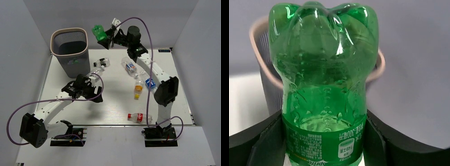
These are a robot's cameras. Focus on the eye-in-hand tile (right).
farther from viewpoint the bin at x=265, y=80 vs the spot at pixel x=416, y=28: The spot at pixel x=416, y=28
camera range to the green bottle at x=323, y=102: 0.095m
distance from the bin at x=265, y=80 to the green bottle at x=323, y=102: 0.252m
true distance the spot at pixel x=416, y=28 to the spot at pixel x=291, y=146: 0.441m
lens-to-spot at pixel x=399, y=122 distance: 0.530m
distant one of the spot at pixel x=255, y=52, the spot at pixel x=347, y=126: The spot at pixel x=255, y=52
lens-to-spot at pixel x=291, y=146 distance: 0.105m
